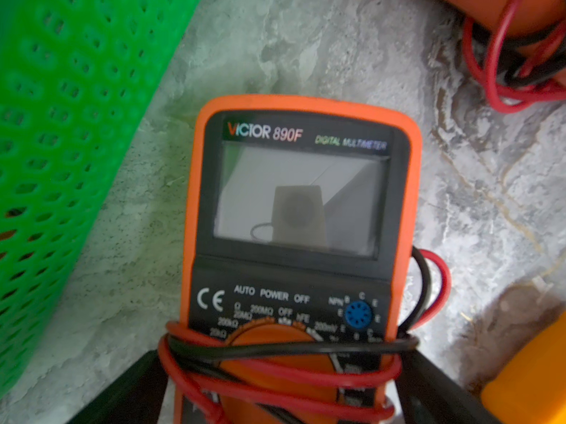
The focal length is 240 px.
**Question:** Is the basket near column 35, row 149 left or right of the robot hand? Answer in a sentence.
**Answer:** For alignment with the basket near column 35, row 149, the direction of travel is left.

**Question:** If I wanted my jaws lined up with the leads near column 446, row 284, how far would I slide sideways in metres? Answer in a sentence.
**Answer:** In the left-right direction, the leads near column 446, row 284 are displaced from the claw by 0.078 m to the right.

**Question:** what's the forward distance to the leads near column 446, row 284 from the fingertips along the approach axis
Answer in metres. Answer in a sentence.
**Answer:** Counting only the direction the gripper points, the leads near column 446, row 284 are ahead of the jaw tips by 0.025 m.

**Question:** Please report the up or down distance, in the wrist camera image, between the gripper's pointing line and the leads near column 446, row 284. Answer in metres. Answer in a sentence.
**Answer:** In the gripper frame, the vertical correction needed to align with the leads near column 446, row 284 is 0.012 m up.

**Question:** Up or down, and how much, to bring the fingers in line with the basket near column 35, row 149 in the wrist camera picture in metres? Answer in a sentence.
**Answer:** In end-effector coordinates, the vertical delta from the gripper's pointing axis to the basket near column 35, row 149 is 0.073 m up.

